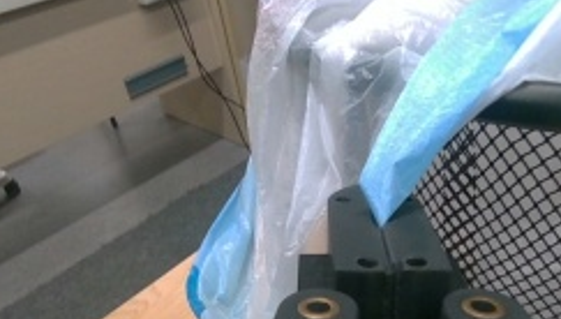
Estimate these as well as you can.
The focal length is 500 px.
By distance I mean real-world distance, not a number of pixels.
| distance from pixel (21, 100) to pixel (439, 72) | 143 centimetres |
| pixel (188, 109) distance from lens | 211 centimetres |
| pixel (204, 38) depth (from camera) | 165 centimetres |
| nearer item, pixel (75, 88) vs pixel (324, 297) | Pixel (324, 297) |
| straight-line distance pixel (204, 38) to pixel (363, 285) | 164 centimetres |
| depth reading for pixel (363, 285) | 8 centimetres |
